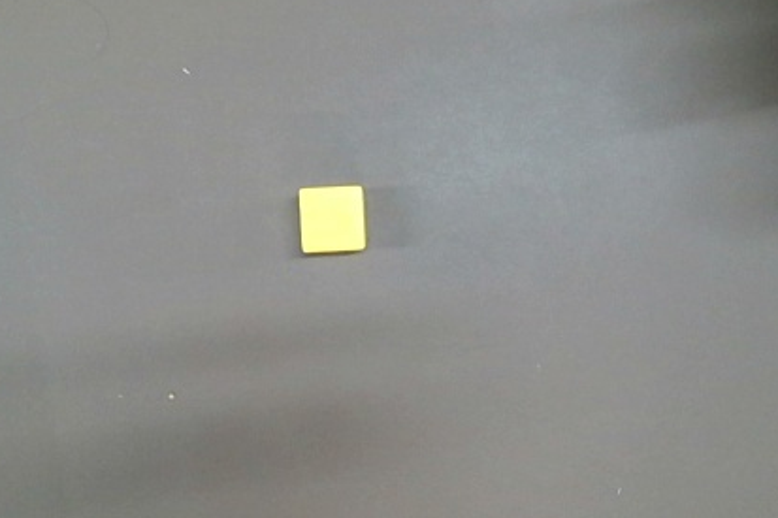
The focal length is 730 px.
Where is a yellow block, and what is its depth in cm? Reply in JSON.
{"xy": [332, 210], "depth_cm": 56.8}
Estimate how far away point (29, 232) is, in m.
0.62
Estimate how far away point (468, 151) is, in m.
0.60
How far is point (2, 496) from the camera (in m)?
0.64
